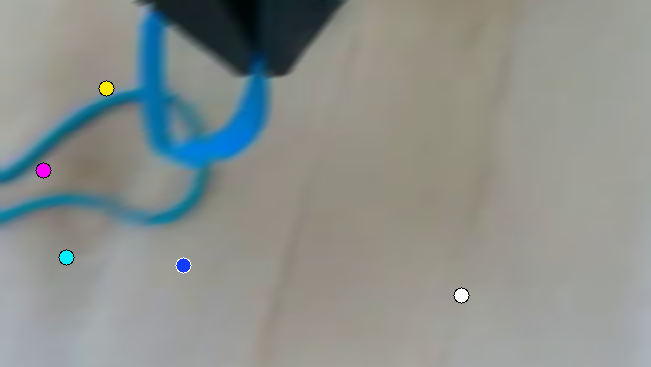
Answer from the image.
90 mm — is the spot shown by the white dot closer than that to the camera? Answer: No.
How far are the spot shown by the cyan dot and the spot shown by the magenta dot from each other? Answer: Approx. 27 mm.
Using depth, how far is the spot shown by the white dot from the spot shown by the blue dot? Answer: Approx. 74 mm.
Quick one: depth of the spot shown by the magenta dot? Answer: Approx. 153 mm.
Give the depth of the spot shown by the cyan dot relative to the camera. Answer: Approx. 148 mm.
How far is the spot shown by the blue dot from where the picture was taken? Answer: Approx. 146 mm.
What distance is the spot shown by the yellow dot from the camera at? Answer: Approx. 158 mm.
